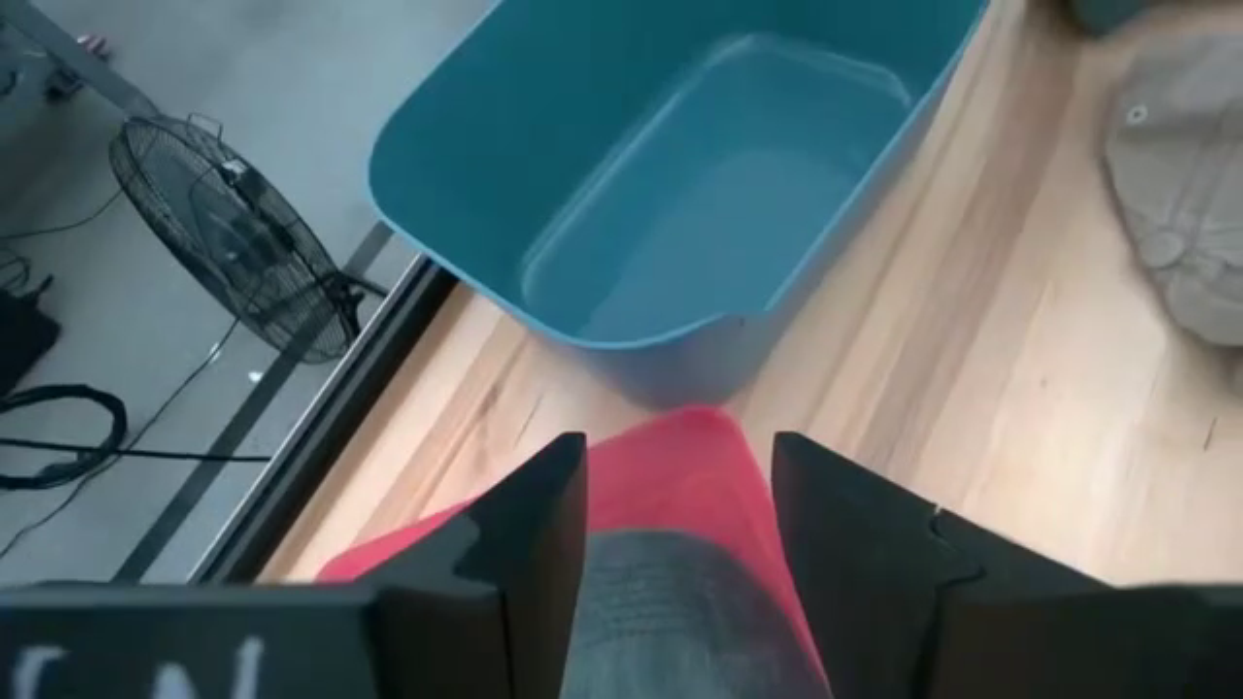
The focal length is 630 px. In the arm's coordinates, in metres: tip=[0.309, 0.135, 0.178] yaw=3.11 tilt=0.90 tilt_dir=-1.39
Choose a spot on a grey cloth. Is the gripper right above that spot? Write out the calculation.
Grey cloth: at (684, 633)
Going straight down, the gripper lands at: (756, 596)
Gap right in the picture ≈ -0.025 m
Gap up in the picture ≈ -0.014 m
Picture right, in the arm's axes = (cos(yaw), sin(yaw)) = (cos(3.11), sin(3.11)) = (-1.000, 0.032)
Picture up, in the arm's axes = (-sin(yaw), cos(yaw)) = (-0.032, -1.000)
Move = gap right · picture right + gap up · picture up = -0.025 · (-1.000, 0.032) + (-0.014) · (-0.032, -1.000) = (0.025, 0.013) m
Goal = tip + move = (0.309, 0.135) + (0.025, 0.013) = (0.334, 0.148) m
Length of the move = √(0.025² + 0.013²) = 0.028 m
Lined up (within 0.02 m)? 0.028 ≥ 0.02, so no
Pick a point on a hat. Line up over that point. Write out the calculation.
Hat: at (1175, 117)
Going straight down, the gripper lands at: (756, 596)
Gap right in the picture ≈ 0.204 m
Gap up in the picture ≈ 0.192 m
Picture right, in the arm's axes = (cos(yaw), sin(yaw)) = (cos(3.11), sin(3.11)) = (-1.000, 0.032)
Picture up, in the arm's axes = (-sin(yaw), cos(yaw)) = (-0.032, -1.000)
Move = gap right · picture right + gap up · picture up = 0.204 · (-1.000, 0.032) + 0.192 · (-0.032, -1.000) = (-0.210, -0.185) m
Goal = tip + move = (0.309, 0.135) + (-0.210, -0.185) = (0.099, -0.050) m
Length of the move = √((-0.210)² + (-0.185)²) = 0.280 m
Lined up before the move (within 0.02 m)? 0.280 ≥ 0.02, so no
